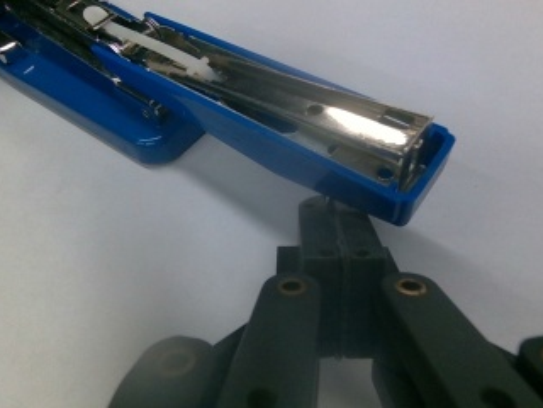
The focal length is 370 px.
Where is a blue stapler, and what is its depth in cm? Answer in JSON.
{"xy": [151, 82], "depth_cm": 11.4}
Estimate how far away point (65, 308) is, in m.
0.107
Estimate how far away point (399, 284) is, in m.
0.069
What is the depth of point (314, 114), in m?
0.094
